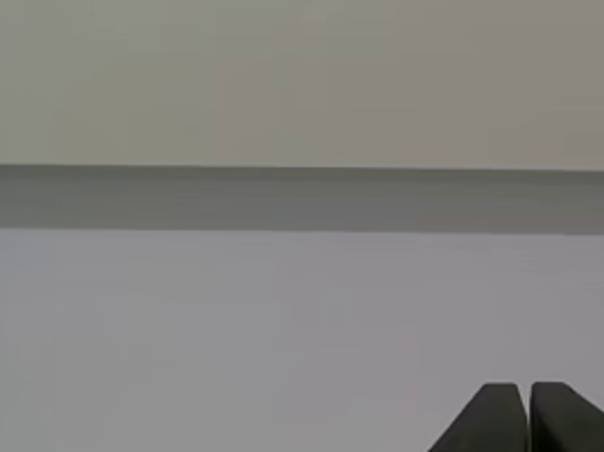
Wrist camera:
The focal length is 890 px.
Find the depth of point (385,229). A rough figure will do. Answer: around 480 mm
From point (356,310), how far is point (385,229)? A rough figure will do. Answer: around 50 mm
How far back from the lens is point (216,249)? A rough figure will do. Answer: around 495 mm
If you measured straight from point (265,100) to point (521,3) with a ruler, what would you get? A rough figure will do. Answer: around 125 mm
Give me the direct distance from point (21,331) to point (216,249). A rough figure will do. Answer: around 123 mm
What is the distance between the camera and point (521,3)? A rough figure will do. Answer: around 395 mm
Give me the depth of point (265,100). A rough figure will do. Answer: around 424 mm
